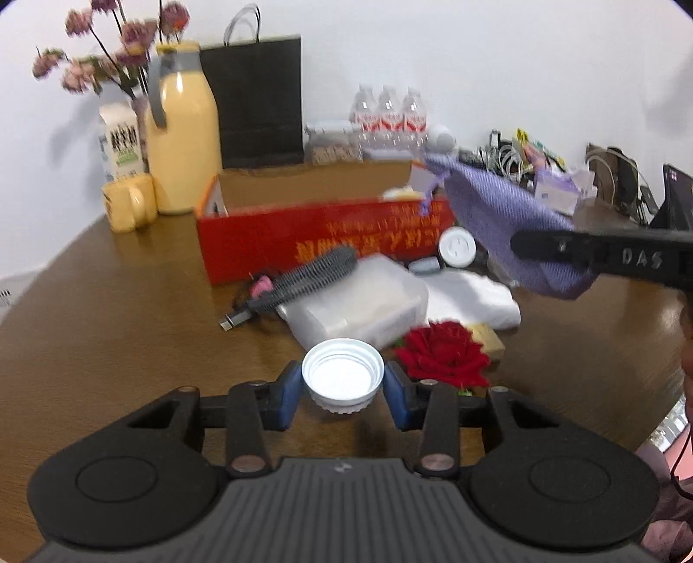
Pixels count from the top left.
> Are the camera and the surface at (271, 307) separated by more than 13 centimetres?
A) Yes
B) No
A
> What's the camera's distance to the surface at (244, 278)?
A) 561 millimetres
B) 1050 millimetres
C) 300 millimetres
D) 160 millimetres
C
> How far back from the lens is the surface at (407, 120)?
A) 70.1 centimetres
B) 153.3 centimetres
A
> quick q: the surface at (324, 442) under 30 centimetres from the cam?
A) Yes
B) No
A
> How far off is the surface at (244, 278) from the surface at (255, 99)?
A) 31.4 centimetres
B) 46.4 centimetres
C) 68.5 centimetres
B
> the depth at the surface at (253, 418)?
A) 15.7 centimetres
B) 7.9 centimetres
B
